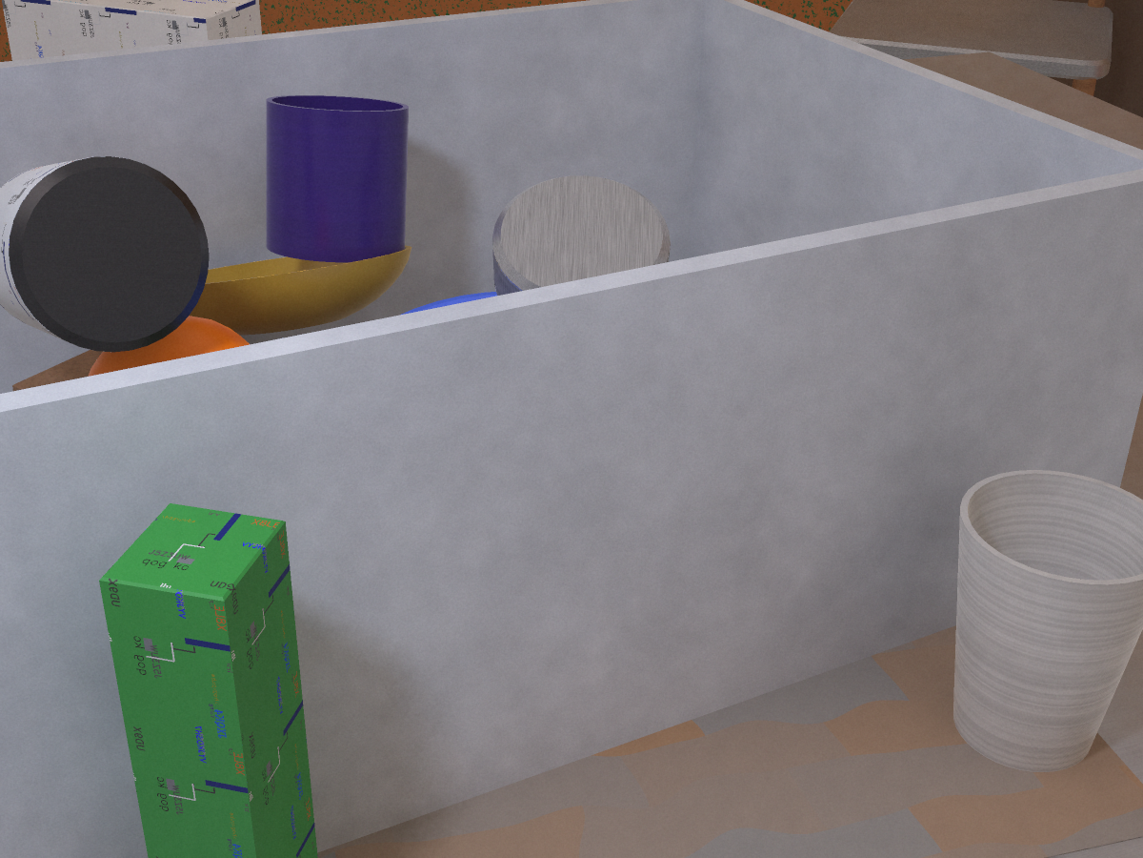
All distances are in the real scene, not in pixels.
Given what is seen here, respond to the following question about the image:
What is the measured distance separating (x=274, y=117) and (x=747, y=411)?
31.7 centimetres

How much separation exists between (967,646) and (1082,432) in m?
0.141

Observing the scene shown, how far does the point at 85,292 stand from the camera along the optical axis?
0.537 m

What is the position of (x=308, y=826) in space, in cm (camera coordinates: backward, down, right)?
(-49.6, 13.8, -9.1)

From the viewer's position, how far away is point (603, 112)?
934 millimetres

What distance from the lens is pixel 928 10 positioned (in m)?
2.459

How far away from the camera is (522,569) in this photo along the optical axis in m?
0.553

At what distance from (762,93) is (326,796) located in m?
0.537

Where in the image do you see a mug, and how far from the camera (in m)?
[335, 177], 0.733 m

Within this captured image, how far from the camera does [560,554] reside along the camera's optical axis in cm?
55.9

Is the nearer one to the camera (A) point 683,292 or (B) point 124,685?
(B) point 124,685

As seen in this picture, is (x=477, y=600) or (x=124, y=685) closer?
(x=124, y=685)

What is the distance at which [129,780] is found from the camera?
50.9cm

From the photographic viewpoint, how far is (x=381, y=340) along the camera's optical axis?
1.567ft

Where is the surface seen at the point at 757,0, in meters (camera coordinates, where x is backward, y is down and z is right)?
(-2.873, -0.861, 0.375)

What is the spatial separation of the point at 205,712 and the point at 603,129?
0.600 metres

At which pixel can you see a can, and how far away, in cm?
[100,253], 53.8 cm

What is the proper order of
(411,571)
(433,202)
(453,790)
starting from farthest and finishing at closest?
(433,202) > (453,790) > (411,571)

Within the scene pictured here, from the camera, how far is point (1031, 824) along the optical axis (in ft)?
1.933
